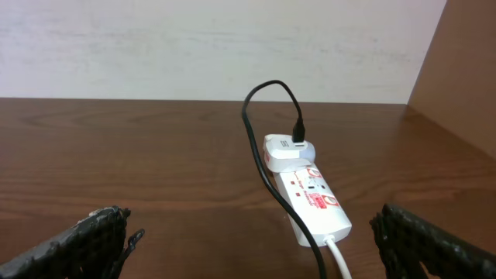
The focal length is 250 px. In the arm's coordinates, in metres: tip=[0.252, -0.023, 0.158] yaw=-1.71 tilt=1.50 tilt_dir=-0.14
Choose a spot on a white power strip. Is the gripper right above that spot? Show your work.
White power strip: pixel (310, 193)
Going straight down, the gripper lands: below the picture
Error right in the picture ≈ 0.089 m
Error up in the picture ≈ 0.184 m
Picture right, in the arm's axes = (cos(yaw), sin(yaw)) = (cos(-1.71), sin(-1.71)) = (-0.139, -0.990)
Picture up, in the arm's axes = (-sin(yaw), cos(yaw)) = (0.990, -0.139)
Move = error right * picture right + error up * picture up = 0.089 * (-0.139, -0.990) + 0.184 * (0.990, -0.139) = (0.170, -0.114) m
Target = tip + move = (0.252, -0.023) + (0.170, -0.114) = (0.422, -0.137) m
Length of the move = sqrt(0.170^2 + (-0.114)^2) = 0.205 m
Lined up (within 0.02 m)? 0.205 >= 0.02, so no
